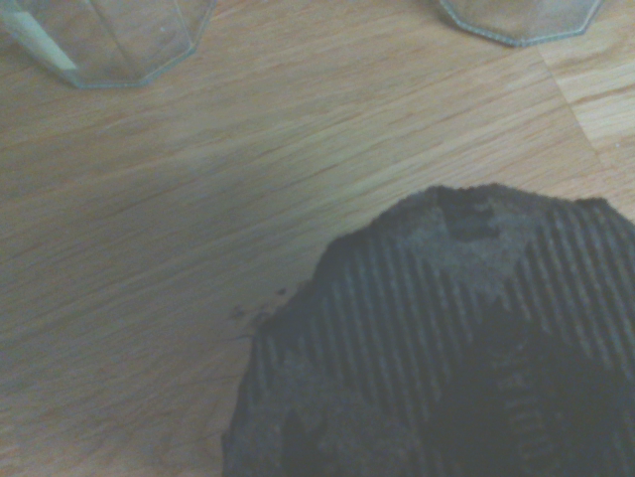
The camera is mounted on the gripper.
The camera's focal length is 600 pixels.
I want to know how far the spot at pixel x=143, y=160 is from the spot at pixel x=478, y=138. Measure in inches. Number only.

4.1

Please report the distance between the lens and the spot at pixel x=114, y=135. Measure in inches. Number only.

7.6

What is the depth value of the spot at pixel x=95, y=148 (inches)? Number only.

7.6

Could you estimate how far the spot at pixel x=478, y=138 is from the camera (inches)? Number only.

7.3

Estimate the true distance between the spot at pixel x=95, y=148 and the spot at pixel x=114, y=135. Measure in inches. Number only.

0.3

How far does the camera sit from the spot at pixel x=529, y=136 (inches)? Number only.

7.3

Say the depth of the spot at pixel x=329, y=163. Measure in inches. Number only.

7.3

